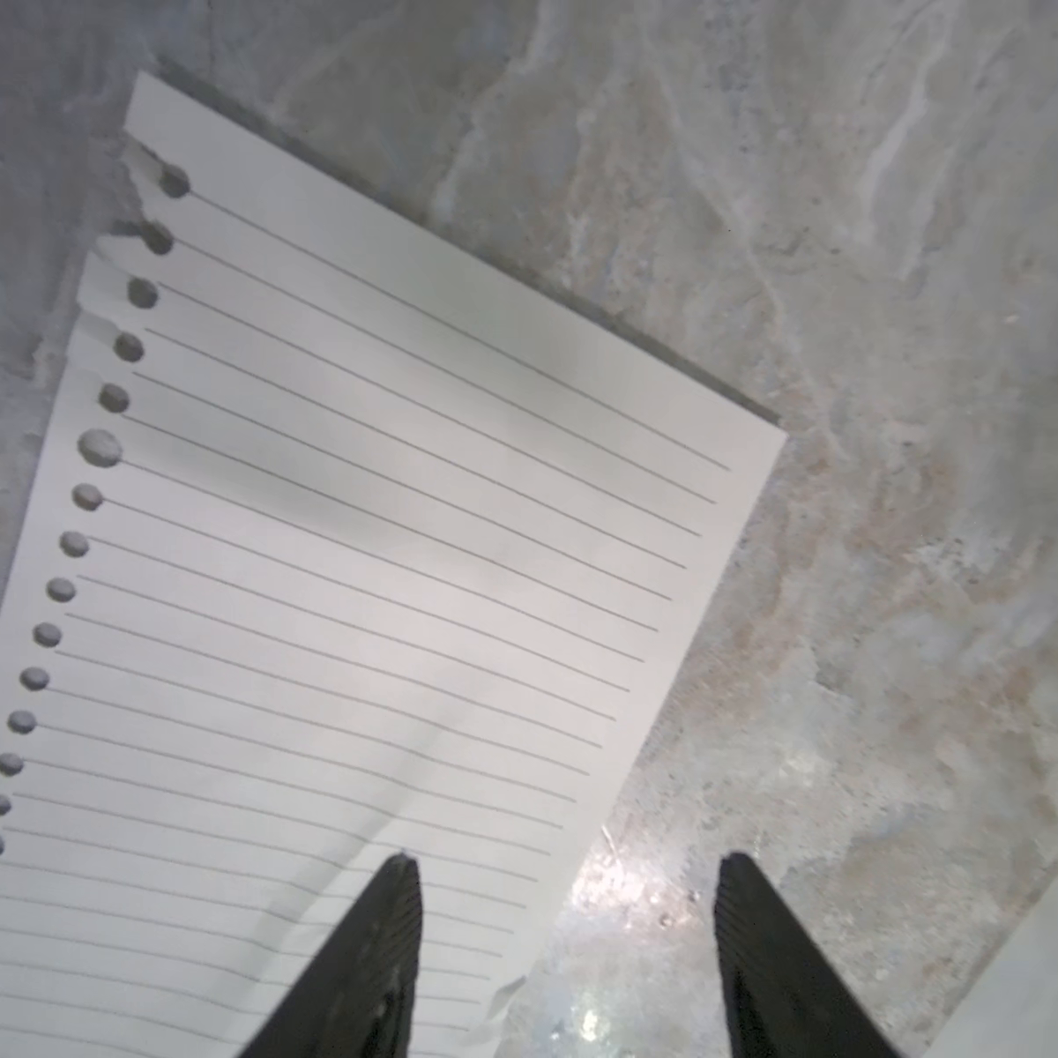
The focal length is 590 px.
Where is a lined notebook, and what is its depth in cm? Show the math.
Position in the image: (386, 516)
Endpoints: (12, 566), (642, 740)
Apparent size = √((642 − 12)² + (740 − 566)²) = 654 px
Real size ≈ 14.7 cm
Distance = focal length × real size ÷ apparent size = 590 × 14.7 ÷ 654 = 13.3 cm
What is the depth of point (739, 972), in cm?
8.1
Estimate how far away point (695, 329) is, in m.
0.135
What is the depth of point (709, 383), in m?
0.139
